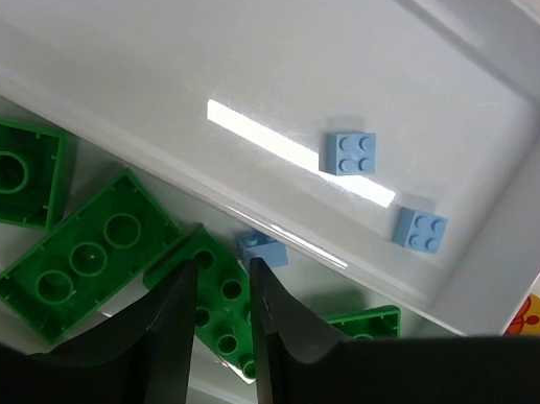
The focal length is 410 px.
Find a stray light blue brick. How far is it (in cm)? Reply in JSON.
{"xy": [254, 244], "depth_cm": 15.7}
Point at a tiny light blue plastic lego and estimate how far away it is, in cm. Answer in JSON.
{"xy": [419, 231], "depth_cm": 16.9}
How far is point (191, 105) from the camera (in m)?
0.15
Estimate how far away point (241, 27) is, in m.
0.15
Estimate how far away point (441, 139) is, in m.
0.17
